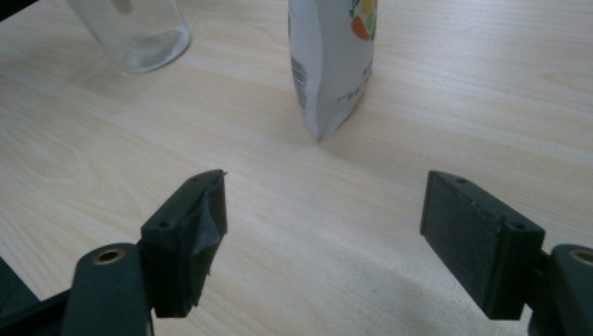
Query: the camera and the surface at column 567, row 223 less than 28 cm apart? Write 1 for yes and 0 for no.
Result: 1
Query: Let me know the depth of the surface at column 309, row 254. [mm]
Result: 152
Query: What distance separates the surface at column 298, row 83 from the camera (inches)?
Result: 7
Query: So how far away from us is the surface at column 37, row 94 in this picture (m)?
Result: 0.31
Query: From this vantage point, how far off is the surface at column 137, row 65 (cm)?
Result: 29
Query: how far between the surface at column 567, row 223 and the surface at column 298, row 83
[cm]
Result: 14
